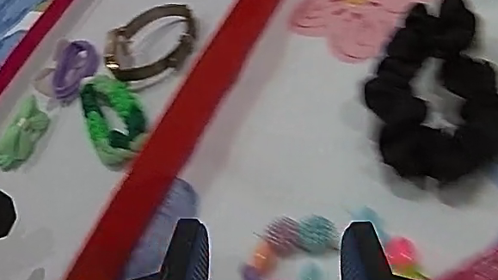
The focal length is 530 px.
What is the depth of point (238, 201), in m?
0.23
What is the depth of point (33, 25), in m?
0.40
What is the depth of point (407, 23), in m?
0.23
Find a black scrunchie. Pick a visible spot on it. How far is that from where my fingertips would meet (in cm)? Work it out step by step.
Where the fingertips would meet: pixel (270, 244), depth ≈ 12.9 cm
Black scrunchie: pixel (419, 150), depth ≈ 18.4 cm
Ahead = object depth − fingertip depth = 18.4 − 12.9 = 5.5 cm
Right of the fingertips ≈ 5.4 cm
Down from the fingertips ≈ -1.8 cm
Straight-line distance = √(ahead² + right² + down²) = √(5.5² + 5.4² + (-1.8)²) = 7.9 cm
